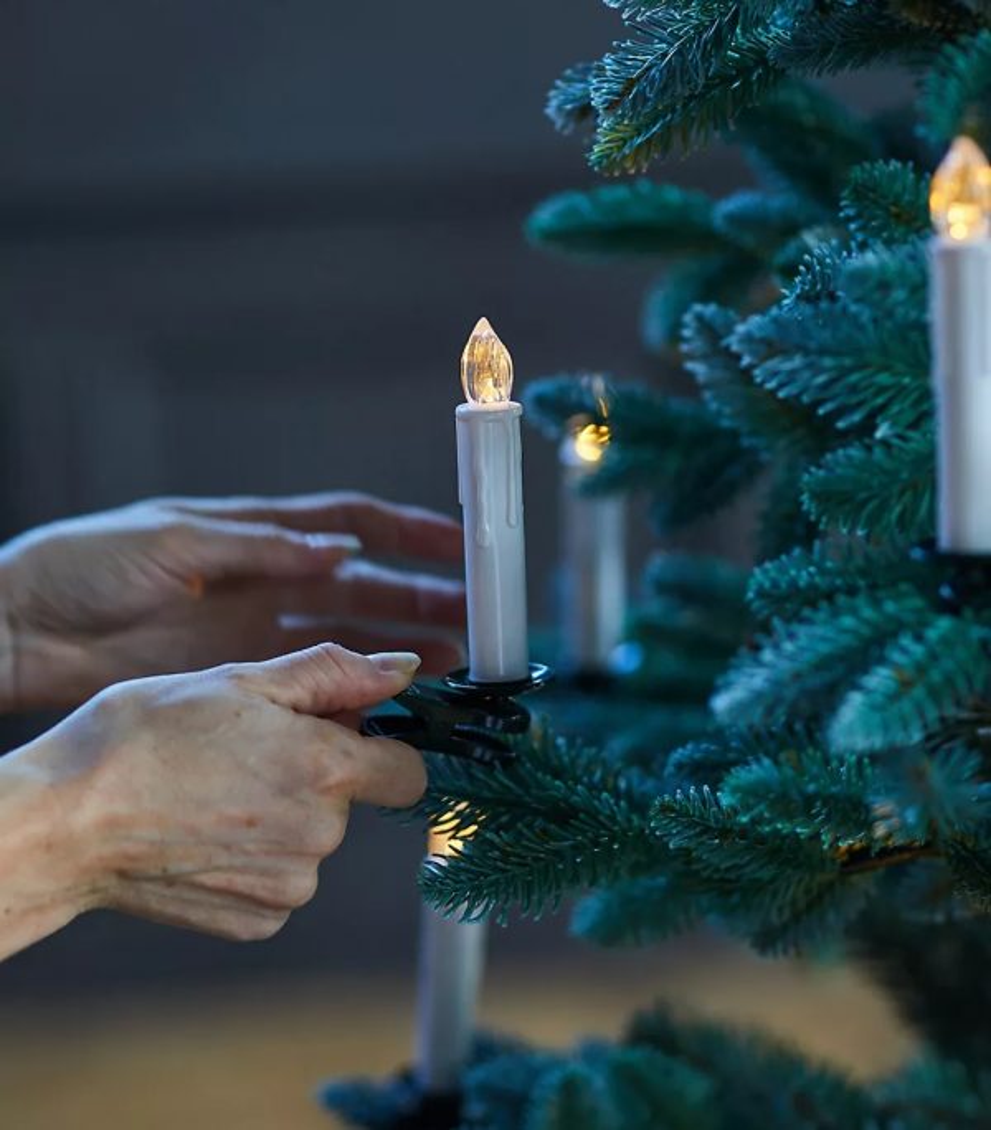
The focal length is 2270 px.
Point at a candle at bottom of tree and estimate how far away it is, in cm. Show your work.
Location: (448, 988)
Edge pixels: (445, 1091), (448, 836)
Size in pixels = sqrt((448 - 445)^2 + (1091 - 836)^2) = 255 px
Physical size ≈ 9.3 cm
Distance = focal length * physical size / size in pixels = 2270 * 9.3 / 255 = 82.8 cm
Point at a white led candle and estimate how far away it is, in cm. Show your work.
Location: (493, 512)
Edge pixels: (483, 318), (499, 681)
Size in pixels = sqrt((499 - 483)^2 + (681 - 318)^2) = 363 px
Physical size ≈ 10.4 cm
Distance = focal length * physical size / size in pixels = 2270 * 10.4 / 363 = 65.0 cm
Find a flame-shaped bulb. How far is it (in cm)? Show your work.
Location: (486, 367)
Edge pixels: (481, 318), (489, 403)
Size in pixels = sqrt((489 - 481)^2 + (403 - 318)^2) = 85 px
Physical size ≈ 2.5 cm
Distance = focal length * physical size / size in pixels = 2270 * 2.5 / 85 = 66.8 cm
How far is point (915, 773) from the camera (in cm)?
57.8
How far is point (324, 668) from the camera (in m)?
0.672
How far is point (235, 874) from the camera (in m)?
0.677
